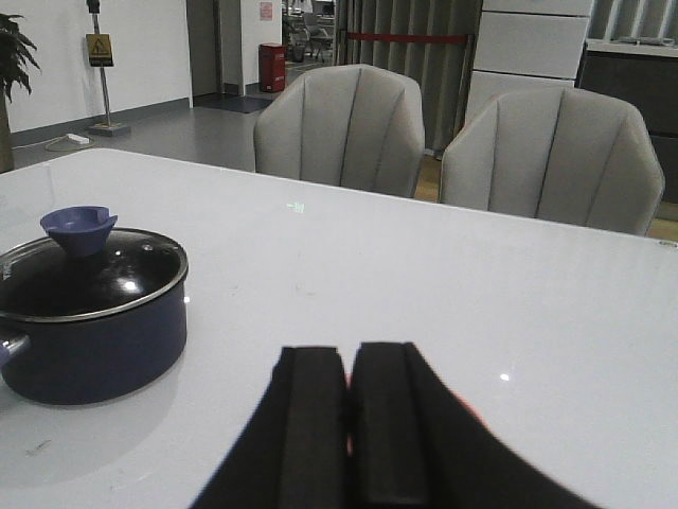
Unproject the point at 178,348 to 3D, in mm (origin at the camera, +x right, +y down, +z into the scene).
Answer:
(-148, 99, 491)

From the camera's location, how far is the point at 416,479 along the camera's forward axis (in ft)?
0.24

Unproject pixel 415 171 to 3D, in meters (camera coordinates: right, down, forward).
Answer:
(0.200, -0.178, 1.308)

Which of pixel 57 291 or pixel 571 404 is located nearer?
pixel 57 291

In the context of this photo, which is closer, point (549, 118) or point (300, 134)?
point (549, 118)

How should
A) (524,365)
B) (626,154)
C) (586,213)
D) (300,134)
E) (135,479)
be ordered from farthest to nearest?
(300,134) → (586,213) → (626,154) → (524,365) → (135,479)

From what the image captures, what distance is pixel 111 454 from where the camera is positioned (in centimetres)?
39.6

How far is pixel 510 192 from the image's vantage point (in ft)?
4.29

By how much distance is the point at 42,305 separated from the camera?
41.0 cm

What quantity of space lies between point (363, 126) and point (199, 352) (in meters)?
1.04

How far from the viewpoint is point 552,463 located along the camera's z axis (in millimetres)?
409

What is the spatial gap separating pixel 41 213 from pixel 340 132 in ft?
2.79

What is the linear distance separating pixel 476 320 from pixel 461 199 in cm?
72.9

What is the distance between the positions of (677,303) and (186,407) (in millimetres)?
586

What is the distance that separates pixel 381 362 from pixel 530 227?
31.78 inches

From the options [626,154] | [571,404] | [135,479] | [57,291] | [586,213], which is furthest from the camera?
[586,213]

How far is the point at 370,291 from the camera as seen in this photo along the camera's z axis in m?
0.64

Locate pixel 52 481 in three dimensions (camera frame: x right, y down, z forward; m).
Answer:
(-0.200, 0.169, 0.371)

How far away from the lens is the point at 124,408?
43.9 centimetres

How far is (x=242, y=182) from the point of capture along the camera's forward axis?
986mm

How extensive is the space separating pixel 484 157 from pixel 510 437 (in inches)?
37.35

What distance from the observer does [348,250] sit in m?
0.74
